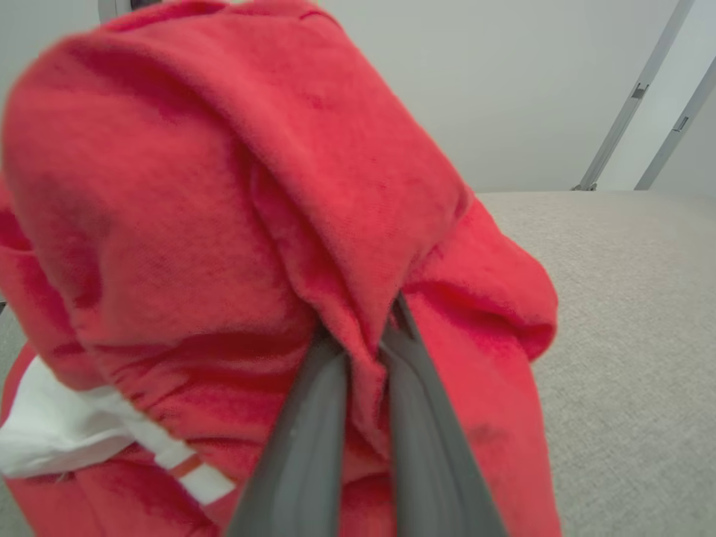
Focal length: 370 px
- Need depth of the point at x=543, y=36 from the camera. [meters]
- 0.685 m
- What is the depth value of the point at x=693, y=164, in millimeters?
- 752 mm
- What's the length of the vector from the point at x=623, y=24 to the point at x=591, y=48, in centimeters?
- 9.6 cm
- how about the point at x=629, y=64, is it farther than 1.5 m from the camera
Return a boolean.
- false
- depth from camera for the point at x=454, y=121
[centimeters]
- 71.9 cm
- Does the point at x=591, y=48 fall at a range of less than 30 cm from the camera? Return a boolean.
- false
